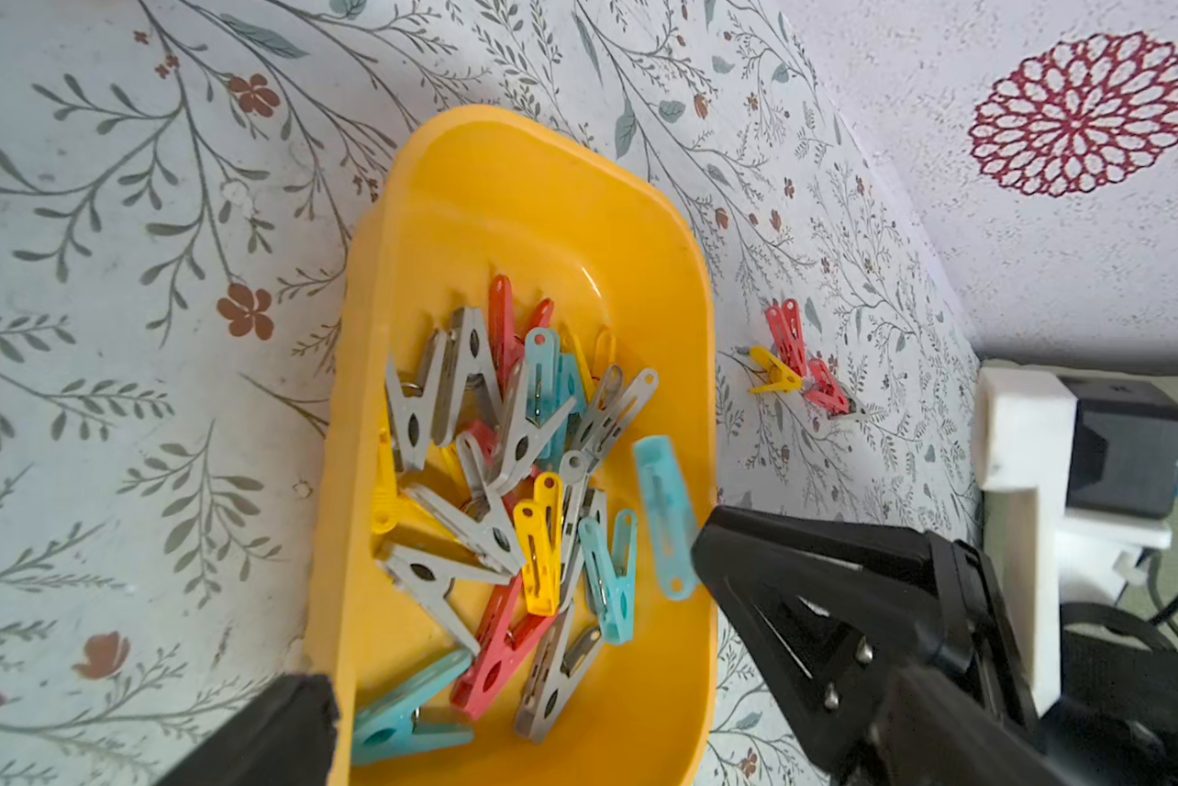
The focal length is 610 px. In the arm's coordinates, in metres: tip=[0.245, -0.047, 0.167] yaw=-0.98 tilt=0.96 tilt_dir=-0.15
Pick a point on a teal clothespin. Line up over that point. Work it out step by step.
Teal clothespin: at (388, 735)
Where the gripper would land: (357, 605)
Gap right in the image: about 0.034 m
Gap up in the image: about -0.052 m
Image right, in the arm's axes = (cos(yaw), sin(yaw)) = (cos(-0.98), sin(-0.98)) = (0.557, -0.830)
Image up, in the arm's axes = (-sin(yaw), cos(yaw)) = (0.830, 0.557)
Move = gap right * image right + gap up * image up = 0.034 * (0.557, -0.830) + (-0.052) * (0.830, 0.557) = (-0.024, -0.057) m
New position = tip + move = (0.245, -0.047) + (-0.024, -0.057) = (0.221, -0.104) m
Distance to move = sqrt((-0.024)^2 + (-0.057)^2) = 0.062 m
Lined up before the move (within 0.02 m)? 0.062 >= 0.02, so no
